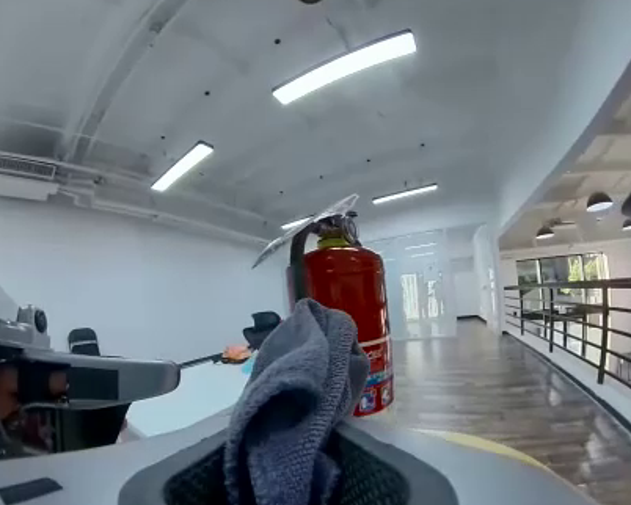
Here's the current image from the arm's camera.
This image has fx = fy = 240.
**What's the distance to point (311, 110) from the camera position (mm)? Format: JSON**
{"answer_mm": 3375}

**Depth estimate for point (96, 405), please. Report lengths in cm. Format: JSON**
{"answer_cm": 8.7}

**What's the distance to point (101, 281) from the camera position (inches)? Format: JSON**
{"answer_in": 117.5}

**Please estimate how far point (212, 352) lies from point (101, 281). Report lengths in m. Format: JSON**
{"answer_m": 2.653}

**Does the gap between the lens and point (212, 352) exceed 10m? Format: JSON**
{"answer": false}

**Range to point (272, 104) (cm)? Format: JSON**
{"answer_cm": 311.5}

